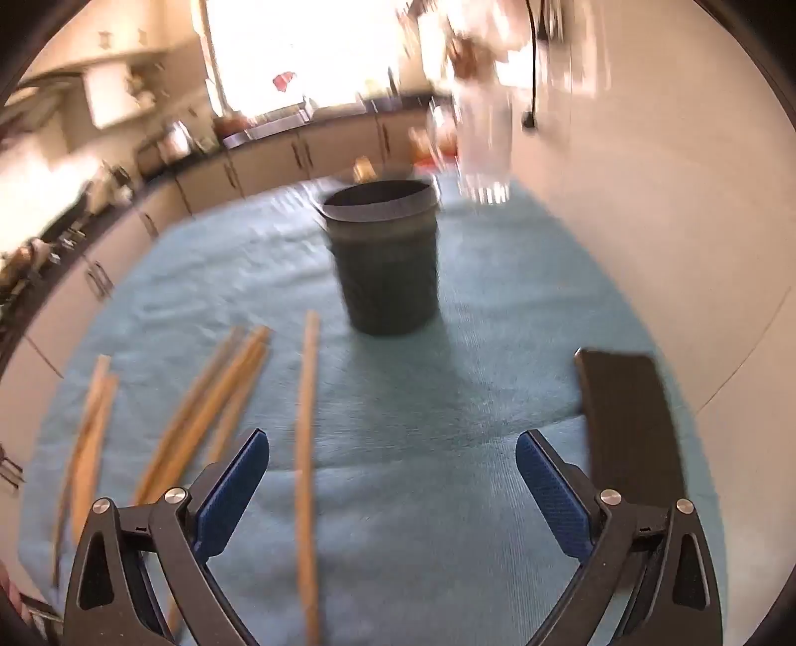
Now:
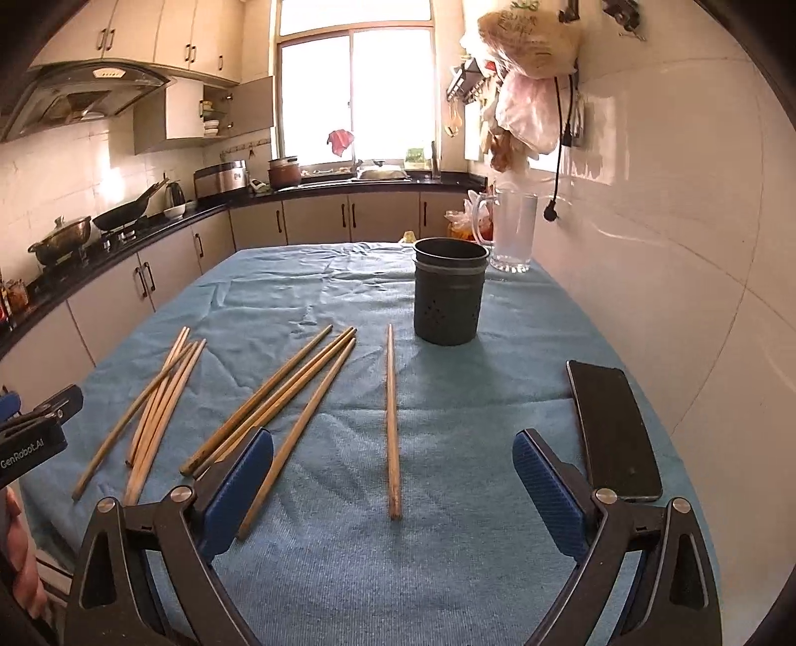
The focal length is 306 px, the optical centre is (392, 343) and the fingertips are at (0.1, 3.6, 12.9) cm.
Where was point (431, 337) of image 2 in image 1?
[369, 327]
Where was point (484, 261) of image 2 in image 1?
[433, 210]
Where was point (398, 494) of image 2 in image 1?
[316, 613]
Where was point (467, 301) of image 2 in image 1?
[415, 271]
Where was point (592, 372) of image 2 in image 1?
[610, 366]
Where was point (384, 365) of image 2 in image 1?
[301, 388]
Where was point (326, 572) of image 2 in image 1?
out of view
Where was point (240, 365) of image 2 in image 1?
[145, 406]
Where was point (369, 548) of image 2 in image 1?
out of view
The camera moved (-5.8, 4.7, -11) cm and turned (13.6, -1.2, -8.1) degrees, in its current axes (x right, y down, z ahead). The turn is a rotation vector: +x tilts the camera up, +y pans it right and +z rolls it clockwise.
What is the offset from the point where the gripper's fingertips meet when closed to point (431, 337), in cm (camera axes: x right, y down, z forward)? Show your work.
Match in image 1: (369, 327)
Lens distortion: small
Without the rotation = (369, 327) rotated by (-13.6, 1.2, 8.1) degrees = (372, 397)
Shift in y = 397 - 337 = 60 px
Pixels from centre = 397 - 343 = 54 px
Depth = (focal length × move down - pixels from centre × move ahead) / shift = (306 × 4.7 - 54 × (-11)) / 60 = (1438.2 - (-594)) / 60 = 2032.2 / 60 = 33.9 cm
Right of the camera = (x - centre x) × depth / focal length = (431 - 392) × 33.9 / 306 = 4.3 cm
Down from the camera = (y - centre y) × depth / focal length = (337 - 343) × 33.9 / 306 = -0.7 cm
From the fingertips = (right, down, depth) - fingertips = (4.3, -0.7, 33.9) - (0.1, 3.6, 12.9) = (4.2, -4.3, 21.0) cm
Between the fingers? no
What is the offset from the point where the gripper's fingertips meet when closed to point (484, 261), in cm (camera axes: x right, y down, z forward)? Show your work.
Match in image 1: (433, 210)
Lens distortion: too large to triangulate
Depth by eye ≈ 28.8 cm
Right of the camera ≈ 9.2 cm
Down from the camera ≈ -8.3 cm
From the fingertips = (right, down, depth) - fingertips = (9.2, -8.3, 28.8) - (0.1, 3.6, 12.9) = (9.1, -11.9, 15.9) cm
Between the fingers? no
